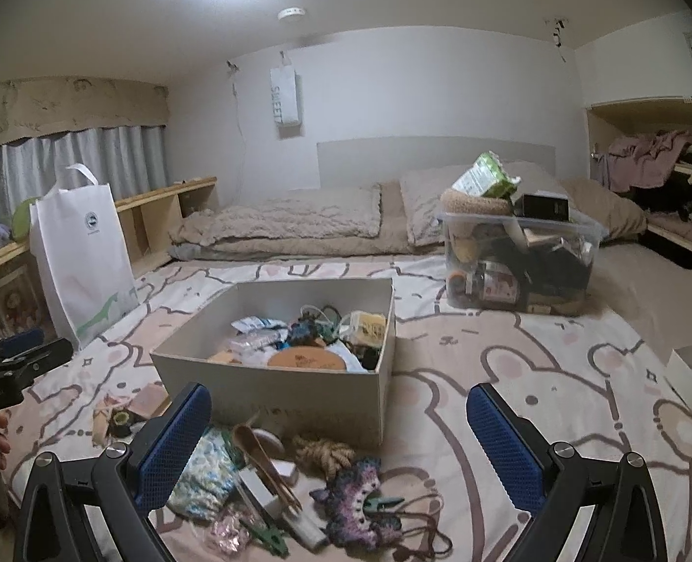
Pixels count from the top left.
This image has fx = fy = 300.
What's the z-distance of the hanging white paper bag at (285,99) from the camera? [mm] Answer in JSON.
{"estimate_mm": 1155}

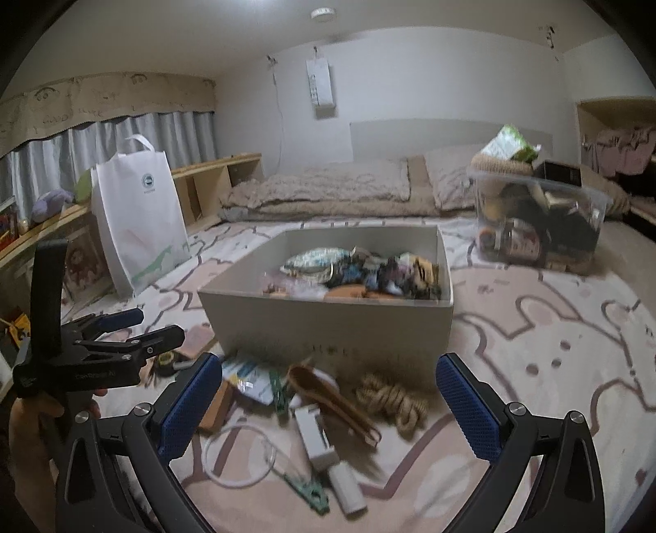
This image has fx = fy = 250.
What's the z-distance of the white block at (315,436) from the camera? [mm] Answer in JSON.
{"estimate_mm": 178}

